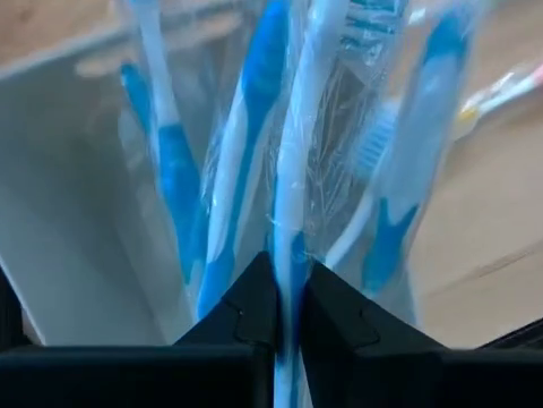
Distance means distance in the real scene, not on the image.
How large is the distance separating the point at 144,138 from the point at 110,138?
0.017 meters

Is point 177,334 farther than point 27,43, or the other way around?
point 177,334

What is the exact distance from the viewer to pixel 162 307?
21.1 cm

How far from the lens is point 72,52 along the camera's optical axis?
0.099m

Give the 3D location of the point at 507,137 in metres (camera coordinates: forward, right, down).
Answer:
(0.206, 0.127, -0.036)

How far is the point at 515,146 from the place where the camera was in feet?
0.682

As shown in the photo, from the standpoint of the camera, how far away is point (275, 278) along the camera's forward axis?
85 millimetres

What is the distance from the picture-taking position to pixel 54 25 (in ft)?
0.540

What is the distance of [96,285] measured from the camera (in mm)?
164

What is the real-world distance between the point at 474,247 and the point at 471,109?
82 mm

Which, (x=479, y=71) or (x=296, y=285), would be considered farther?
(x=479, y=71)

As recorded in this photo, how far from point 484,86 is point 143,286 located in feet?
0.701

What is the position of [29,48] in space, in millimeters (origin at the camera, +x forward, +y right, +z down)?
(166, -115, -74)

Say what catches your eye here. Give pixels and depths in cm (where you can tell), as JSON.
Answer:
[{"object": "wrapped blue toothbrush", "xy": [292, 170]}, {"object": "pale bin", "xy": [52, 227], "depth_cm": 14.2}]

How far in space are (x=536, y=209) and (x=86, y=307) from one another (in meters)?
0.247

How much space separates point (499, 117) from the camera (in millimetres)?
201

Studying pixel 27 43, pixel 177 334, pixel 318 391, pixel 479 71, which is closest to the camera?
pixel 318 391

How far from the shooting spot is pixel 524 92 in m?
0.199
